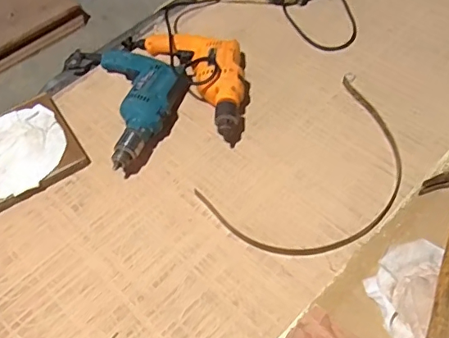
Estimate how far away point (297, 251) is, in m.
0.79
